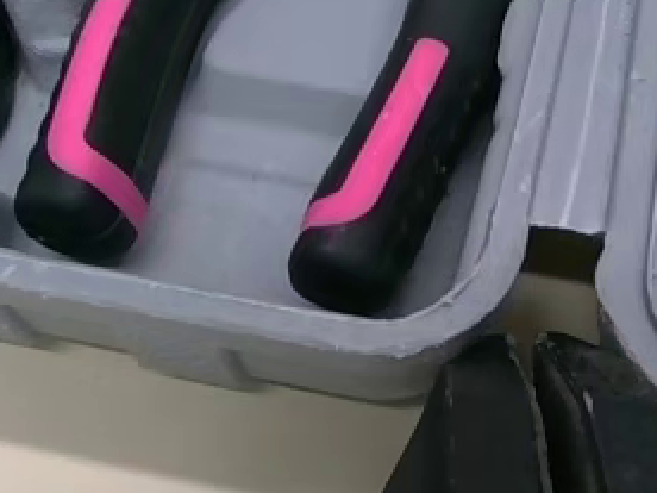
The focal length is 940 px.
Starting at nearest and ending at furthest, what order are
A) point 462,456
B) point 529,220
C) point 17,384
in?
1. point 462,456
2. point 529,220
3. point 17,384

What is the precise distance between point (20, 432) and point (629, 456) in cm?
7.1

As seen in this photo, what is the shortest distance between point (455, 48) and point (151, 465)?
0.058 m

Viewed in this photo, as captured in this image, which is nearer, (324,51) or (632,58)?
(632,58)

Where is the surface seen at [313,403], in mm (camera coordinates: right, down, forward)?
(-1, 18, 108)

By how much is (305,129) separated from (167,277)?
2.6 cm

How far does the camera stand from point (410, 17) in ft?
0.369

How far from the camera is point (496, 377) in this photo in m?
0.085

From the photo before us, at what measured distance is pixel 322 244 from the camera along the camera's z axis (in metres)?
0.096

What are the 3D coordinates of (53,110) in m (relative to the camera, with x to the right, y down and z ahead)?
(-0.030, -0.015, 0.110)

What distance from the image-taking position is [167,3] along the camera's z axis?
0.120 m

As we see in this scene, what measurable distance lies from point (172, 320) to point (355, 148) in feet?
0.088

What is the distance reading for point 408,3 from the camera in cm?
11.7

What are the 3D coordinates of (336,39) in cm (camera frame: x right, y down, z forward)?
(0.1, -2.7, 12.5)

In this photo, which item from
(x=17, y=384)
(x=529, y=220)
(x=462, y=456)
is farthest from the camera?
(x=17, y=384)

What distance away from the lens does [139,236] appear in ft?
0.376

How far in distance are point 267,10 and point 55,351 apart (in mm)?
52

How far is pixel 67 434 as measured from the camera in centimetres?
11.0

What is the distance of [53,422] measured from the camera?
111 millimetres

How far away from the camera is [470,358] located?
8.9 cm

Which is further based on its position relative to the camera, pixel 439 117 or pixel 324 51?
pixel 324 51
